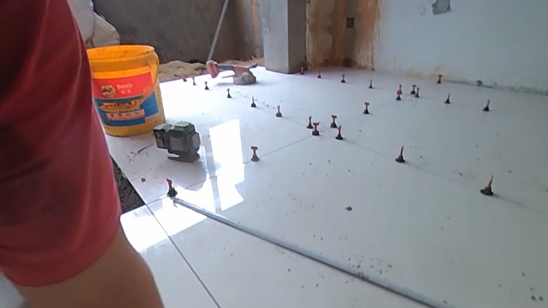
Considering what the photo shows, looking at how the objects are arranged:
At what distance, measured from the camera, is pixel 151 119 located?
51.21 inches

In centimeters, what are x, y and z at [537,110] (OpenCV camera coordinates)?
(110.4, -18.4, 119.0)

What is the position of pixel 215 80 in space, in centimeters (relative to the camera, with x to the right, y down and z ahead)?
(-43.6, -54.8, 210.2)

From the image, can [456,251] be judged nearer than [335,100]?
Yes

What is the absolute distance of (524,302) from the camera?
1.675 ft

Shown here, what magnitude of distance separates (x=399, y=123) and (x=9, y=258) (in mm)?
1514

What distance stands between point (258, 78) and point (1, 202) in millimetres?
2183

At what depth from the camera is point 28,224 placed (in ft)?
0.609

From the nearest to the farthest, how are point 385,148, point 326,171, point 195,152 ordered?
point 326,171 < point 195,152 < point 385,148

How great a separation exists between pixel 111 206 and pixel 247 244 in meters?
0.482

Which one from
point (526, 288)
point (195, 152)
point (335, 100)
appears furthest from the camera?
point (335, 100)

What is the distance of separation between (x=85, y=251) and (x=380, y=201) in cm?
72.1

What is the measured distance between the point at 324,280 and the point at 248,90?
157.2 cm

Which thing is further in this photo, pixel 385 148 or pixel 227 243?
pixel 385 148

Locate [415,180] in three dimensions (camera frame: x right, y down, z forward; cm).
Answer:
(42.8, 8.1, 85.7)

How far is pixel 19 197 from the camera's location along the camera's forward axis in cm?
18.1

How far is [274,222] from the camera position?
75.1 centimetres

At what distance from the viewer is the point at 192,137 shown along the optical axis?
1.012m

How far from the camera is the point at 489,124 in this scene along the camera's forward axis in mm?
1220

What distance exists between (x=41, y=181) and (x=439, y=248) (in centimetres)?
70.9

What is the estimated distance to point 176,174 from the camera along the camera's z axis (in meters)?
0.964

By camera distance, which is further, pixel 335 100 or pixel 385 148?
pixel 335 100

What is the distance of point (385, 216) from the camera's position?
2.385ft
